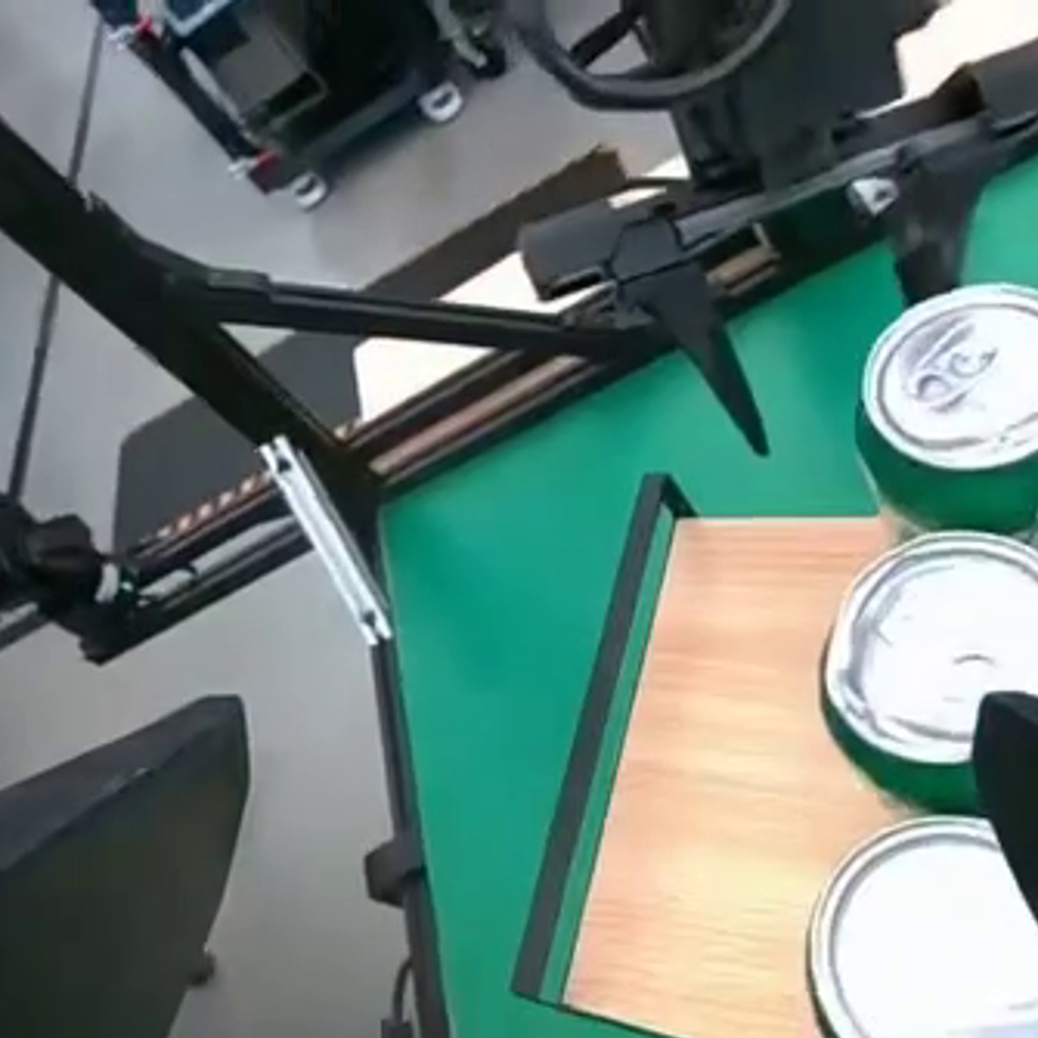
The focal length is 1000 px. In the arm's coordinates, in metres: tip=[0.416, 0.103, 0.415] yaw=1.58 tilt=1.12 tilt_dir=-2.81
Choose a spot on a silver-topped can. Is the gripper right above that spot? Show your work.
Silver-topped can: pixel (949, 1008)
Spot straight below the gripper: (919, 996)
Offset right in the picture ≈ 0.004 m
Offset up in the picture ≈ -0.002 m
Picture right, in the arm's axes = (cos(yaw), sin(yaw)) = (cos(1.58), sin(1.58)) = (-0.009, 1.000)
Picture up, in the arm's axes = (-sin(yaw), cos(yaw)) = (-1.000, -0.009)
Move = offset right × picture right + offset up × picture up = 0.004 × (-0.009, 1.000) + (-0.002) × (-1.000, -0.009) = (0.002, 0.004) m
New position = tip + move = (0.416, 0.103) + (0.002, 0.004) = (0.418, 0.107) m
Distance to move = √(0.002² + 0.004²) = 0.004 m
Lined up (within 0.02 m)? 0.004 < 0.02, so yes
